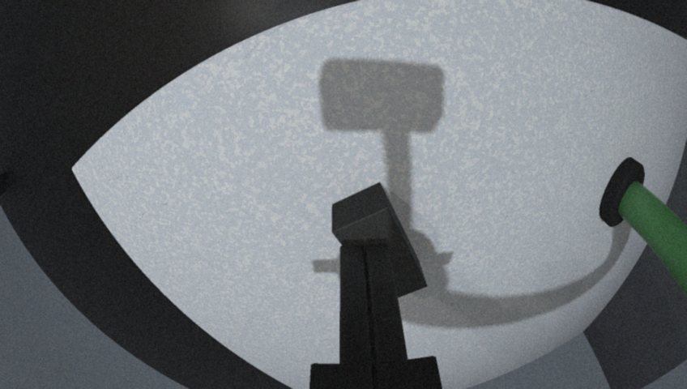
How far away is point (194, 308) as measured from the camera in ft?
0.79

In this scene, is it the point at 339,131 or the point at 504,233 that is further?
the point at 504,233

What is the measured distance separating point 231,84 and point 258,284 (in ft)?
0.56

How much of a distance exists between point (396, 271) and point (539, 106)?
0.16 m

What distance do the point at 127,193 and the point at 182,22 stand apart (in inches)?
30.85

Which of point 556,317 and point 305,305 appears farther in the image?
point 556,317

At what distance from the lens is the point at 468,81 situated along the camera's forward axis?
0.12 m

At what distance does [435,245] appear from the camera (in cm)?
19.0

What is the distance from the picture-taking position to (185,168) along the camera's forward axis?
147 mm

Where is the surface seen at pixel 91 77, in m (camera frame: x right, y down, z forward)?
(-1.094, -0.507, 0.581)

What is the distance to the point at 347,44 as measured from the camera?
0.11 m

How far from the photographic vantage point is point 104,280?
131.0 centimetres

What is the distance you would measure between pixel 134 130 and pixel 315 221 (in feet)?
0.50

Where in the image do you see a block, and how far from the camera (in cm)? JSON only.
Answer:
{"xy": [378, 226], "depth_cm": 13.9}

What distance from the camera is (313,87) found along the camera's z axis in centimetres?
12.6

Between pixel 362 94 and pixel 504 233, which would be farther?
pixel 504 233

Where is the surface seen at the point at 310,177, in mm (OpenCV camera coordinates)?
(-21, -11, 154)

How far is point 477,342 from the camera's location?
1.056ft
